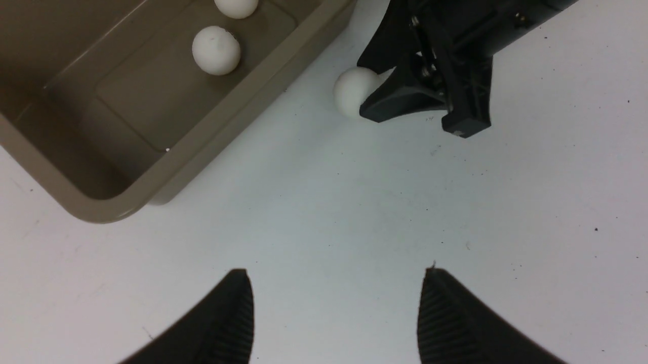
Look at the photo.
Q: Give me the depth of the ball at x=352, y=91. Answer in millimeters.
A: 356
Q: Find out if the spot at x=623, y=333 is farther than 570 millimetres from the camera
Return a boolean.
A: False
Q: What's the depth of the spot at x=346, y=238 in this frame? Answer in millimeters.
A: 364
Q: Pick the farther one: the spot at x=168, y=90 or the spot at x=464, y=297.
A: spot at x=168, y=90
Q: How far off is the spot at x=289, y=337 from whoever took this picture? Answer in millimeters.
A: 341
